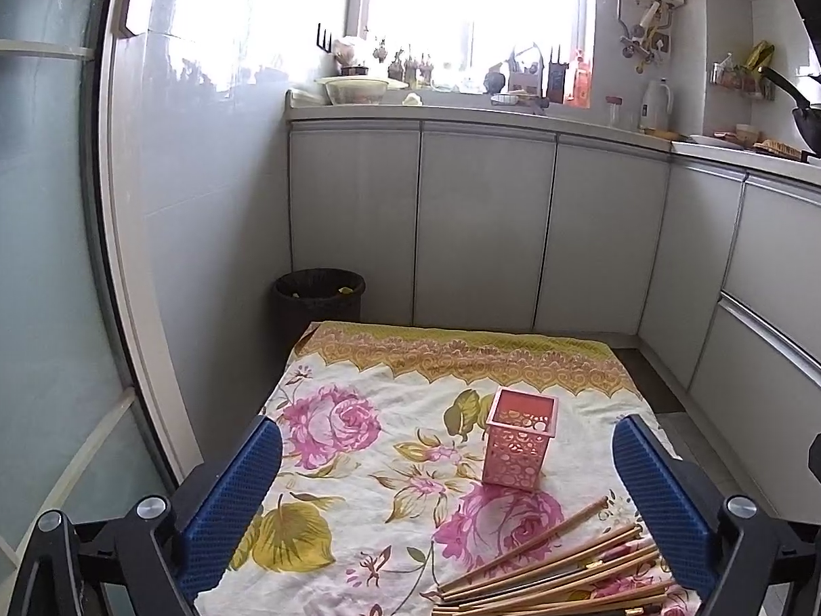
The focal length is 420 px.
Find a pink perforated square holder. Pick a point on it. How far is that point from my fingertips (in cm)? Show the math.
Where the fingertips would meet: at (449, 415), depth ≈ 13.1 cm
Pink perforated square holder: at (519, 436), depth ≈ 44.7 cm
Ahead = object depth - fingertip depth = 44.7 - 13.1 = 31.6 cm
Right of the fingertips ≈ 7.8 cm
Down from the fingertips ≈ 11.0 cm
Total distance = sqrt(ahead^2 + right^2 + down^2) = sqrt(31.6^2 + 7.8^2 + 11.0^2) = 34.4 cm
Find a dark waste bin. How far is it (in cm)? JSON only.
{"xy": [320, 301], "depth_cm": 100.2}
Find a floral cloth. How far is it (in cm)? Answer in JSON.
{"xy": [342, 541], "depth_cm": 38.4}
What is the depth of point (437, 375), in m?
0.699
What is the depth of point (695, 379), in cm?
104.6
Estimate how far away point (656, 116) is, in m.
1.492
